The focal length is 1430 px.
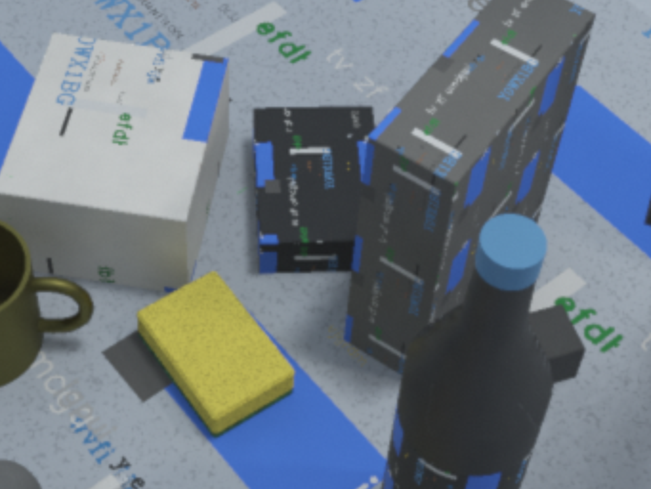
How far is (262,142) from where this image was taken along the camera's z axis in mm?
1007

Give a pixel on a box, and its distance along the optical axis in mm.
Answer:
[308, 186], 986 mm

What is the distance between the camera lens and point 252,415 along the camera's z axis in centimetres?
91.7

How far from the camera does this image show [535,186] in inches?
37.53

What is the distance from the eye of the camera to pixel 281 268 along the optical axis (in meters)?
0.981

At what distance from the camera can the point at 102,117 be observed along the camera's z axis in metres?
0.951

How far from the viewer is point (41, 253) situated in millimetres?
957
